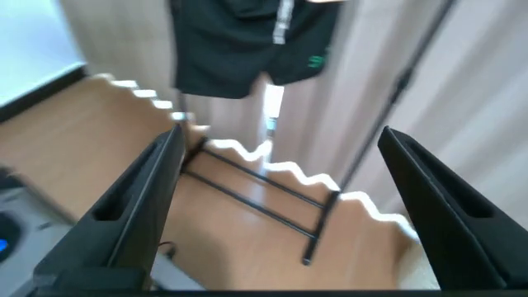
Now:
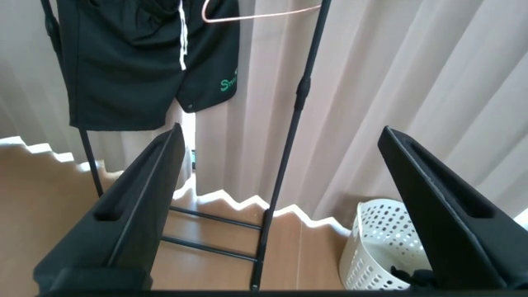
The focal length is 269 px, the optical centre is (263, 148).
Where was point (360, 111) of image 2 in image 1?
[468, 112]
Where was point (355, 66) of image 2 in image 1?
[476, 58]
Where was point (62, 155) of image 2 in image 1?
[163, 102]
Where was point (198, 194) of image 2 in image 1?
[271, 160]
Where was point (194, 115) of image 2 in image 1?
[282, 87]
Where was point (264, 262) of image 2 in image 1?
[320, 241]
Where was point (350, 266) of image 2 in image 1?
[409, 269]
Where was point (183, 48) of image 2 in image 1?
[284, 22]
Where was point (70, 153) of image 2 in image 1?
[170, 102]
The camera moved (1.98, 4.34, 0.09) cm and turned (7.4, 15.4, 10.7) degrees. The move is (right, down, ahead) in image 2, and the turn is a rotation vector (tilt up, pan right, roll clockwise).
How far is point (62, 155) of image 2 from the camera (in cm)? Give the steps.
Same point in image 1: (163, 102)
Lens distortion: small
Without the rotation = (163, 102) rotated by (-7.4, -15.4, -10.7) degrees = (66, 162)
Shift in y = 162 − 155 = 7 px, too small to triangulate
Depth by eye ≈ 142.1 cm
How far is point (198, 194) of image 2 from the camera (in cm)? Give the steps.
Same point in image 1: (271, 160)
Lens distortion: small
Without the rotation = (271, 160) rotated by (-7.4, -15.4, -10.7) degrees = (203, 201)
Shift in y = 201 − 194 = 7 px, too small to triangulate
Depth by eye ≈ 134.0 cm
